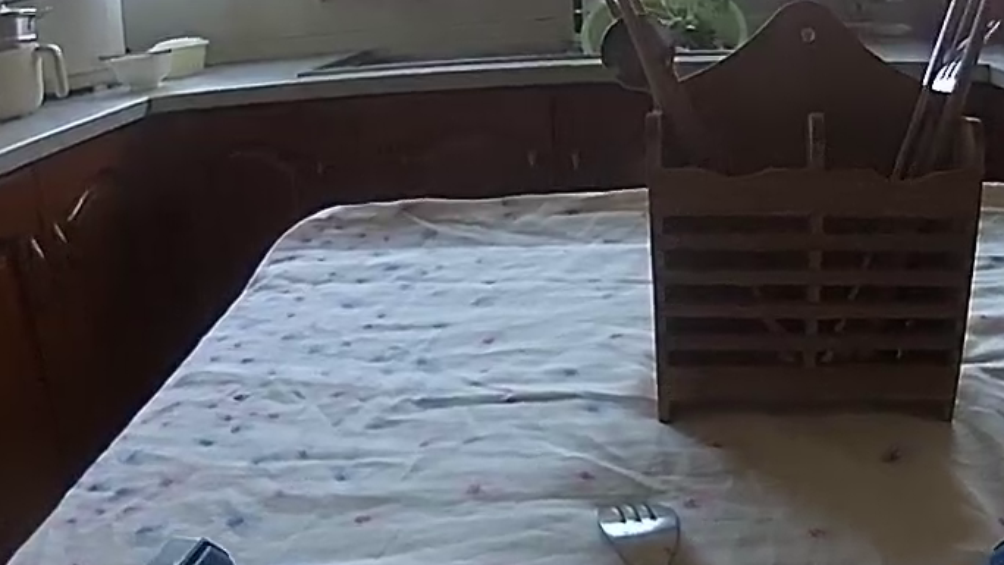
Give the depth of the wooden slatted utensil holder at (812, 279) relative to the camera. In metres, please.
The camera is separated from the wooden slatted utensil holder at (812, 279) by 0.382 metres.
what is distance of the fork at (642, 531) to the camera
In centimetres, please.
The fork at (642, 531) is at a depth of 30.7 centimetres.
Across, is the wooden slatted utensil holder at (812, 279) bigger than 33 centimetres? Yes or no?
no
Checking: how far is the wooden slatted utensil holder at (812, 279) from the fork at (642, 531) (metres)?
From the wooden slatted utensil holder at (812, 279) to the fork at (642, 531) it is 0.138 metres.
